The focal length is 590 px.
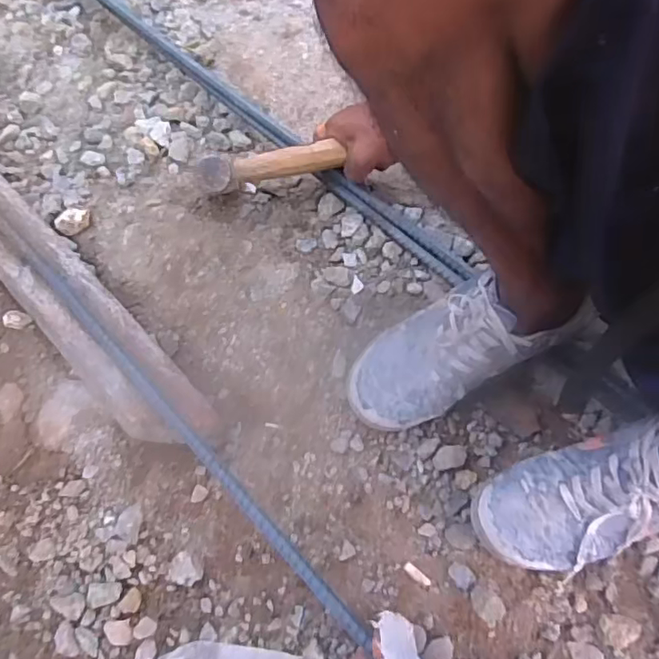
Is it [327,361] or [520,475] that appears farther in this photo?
[327,361]

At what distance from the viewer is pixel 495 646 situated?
20.97 inches

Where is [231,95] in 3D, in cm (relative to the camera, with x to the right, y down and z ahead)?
(-13.2, -30.6, 76.4)

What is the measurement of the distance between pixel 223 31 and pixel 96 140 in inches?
9.94

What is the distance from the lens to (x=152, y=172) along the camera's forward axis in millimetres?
737

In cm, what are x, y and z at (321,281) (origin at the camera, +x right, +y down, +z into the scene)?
(-1.2, -5.6, 68.2)

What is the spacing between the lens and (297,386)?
2.068ft

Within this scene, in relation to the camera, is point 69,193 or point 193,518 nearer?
point 193,518

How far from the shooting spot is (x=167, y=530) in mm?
559

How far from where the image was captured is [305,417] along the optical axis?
61.9 centimetres

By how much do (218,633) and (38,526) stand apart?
19.9 cm

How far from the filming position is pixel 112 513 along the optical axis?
55.7 cm

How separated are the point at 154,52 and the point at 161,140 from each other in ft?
0.503

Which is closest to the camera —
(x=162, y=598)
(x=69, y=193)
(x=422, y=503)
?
(x=162, y=598)

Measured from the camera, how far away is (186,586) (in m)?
0.530

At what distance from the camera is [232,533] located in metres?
0.567

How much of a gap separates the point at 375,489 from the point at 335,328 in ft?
0.591

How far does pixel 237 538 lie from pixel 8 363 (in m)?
0.312

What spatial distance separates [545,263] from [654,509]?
9.41 inches

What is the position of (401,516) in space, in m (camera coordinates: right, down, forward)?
(0.066, 0.182, 0.578)

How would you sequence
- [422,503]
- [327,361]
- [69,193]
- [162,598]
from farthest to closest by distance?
[69,193] → [327,361] → [422,503] → [162,598]

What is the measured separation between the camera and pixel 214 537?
22.19 inches
